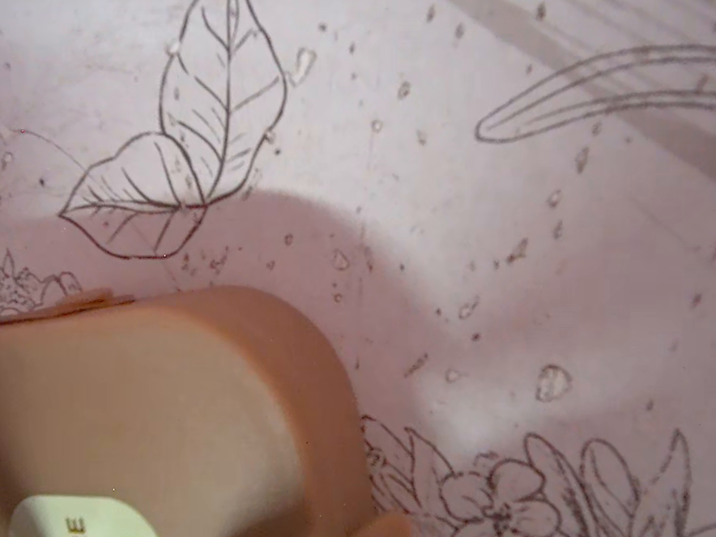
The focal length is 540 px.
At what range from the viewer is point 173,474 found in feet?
0.299

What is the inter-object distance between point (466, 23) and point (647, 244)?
0.045 metres

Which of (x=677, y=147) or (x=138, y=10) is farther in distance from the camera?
(x=138, y=10)

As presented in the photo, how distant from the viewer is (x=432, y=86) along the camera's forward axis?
9.9 cm

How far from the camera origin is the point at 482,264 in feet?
0.327

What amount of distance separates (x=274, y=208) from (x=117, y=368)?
0.041 metres

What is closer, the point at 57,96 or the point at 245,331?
the point at 245,331

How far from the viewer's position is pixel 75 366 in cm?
9.4

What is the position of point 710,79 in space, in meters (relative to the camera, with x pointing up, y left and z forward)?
(0.026, -0.052, 0.088)

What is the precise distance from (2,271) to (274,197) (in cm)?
8.0

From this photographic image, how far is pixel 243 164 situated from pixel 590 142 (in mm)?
63

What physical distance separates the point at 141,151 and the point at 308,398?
65mm

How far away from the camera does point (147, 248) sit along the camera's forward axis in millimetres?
119

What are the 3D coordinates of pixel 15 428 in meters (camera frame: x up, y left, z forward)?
(-0.029, 0.068, 0.100)

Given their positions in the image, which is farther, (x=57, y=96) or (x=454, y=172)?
(x=57, y=96)

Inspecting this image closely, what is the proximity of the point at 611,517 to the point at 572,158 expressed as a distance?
0.191ft

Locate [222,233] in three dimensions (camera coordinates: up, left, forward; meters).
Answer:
(0.007, 0.029, 0.114)

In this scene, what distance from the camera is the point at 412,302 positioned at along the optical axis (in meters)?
0.104

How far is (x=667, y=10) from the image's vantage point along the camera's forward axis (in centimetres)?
8.8

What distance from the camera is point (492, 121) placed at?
97 mm

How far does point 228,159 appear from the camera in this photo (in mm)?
111
